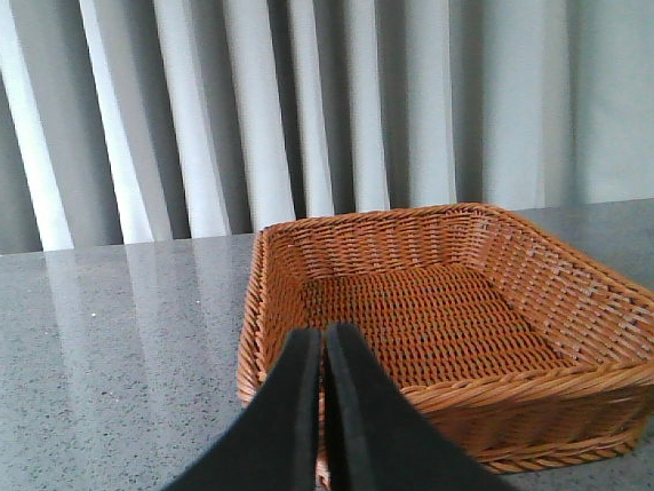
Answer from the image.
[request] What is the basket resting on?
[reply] A grey speckled surface
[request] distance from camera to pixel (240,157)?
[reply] 80 cm
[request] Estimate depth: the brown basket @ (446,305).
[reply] 47 cm
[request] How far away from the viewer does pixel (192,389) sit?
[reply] 40 cm
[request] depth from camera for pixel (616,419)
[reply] 28 cm
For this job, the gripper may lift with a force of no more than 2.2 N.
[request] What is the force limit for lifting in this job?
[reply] The lifting force limit is 2.2 N.
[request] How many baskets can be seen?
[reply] One
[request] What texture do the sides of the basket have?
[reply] The sides have a woven, wicker-like texture.
